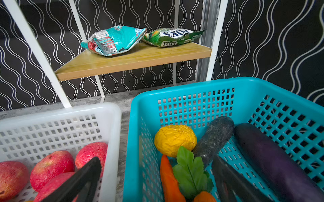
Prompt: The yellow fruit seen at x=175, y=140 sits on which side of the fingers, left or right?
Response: From what I can see, right.

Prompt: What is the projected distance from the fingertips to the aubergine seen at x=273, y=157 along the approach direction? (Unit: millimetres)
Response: Still 48 mm.

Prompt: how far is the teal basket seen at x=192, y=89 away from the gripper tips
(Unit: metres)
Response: I estimate 0.157 m.

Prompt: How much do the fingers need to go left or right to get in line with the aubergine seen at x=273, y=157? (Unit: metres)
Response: My estimate is 0.172 m right.

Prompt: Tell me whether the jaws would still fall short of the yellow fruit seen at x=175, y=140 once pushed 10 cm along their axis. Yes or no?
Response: No.

